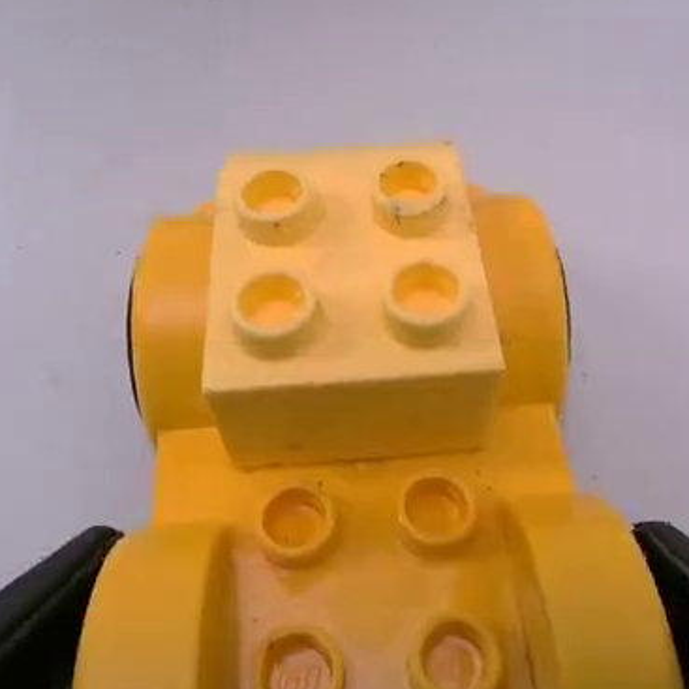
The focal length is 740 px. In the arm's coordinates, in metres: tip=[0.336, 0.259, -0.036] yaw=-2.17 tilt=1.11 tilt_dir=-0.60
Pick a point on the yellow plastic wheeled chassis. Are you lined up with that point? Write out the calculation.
Yellow plastic wheeled chassis: at (372, 472)
Going straight down, the gripper lands at: (381, 567)
Gap right in the image ≈ -0.001 m
Gap up in the image ≈ 0.005 m
Image right, in the arm's axes = (cos(yaw), sin(yaw)) = (cos(-2.17), sin(-2.17)) = (-0.564, -0.826)
Image up, in the arm's axes = (-sin(yaw), cos(yaw)) = (0.826, -0.564)
Move = gap right × image right + gap up × image up = -0.001 × (-0.564, -0.826) + 0.005 × (0.826, -0.564) = (0.005, -0.002) m
Goal = tip + move = (0.336, 0.259) + (0.005, -0.002) = (0.341, 0.257) m
Length of the move = √(0.005² + (-0.002)²) = 0.005 m
Lined up (within 0.02 m)? 0.005 < 0.02, so yes
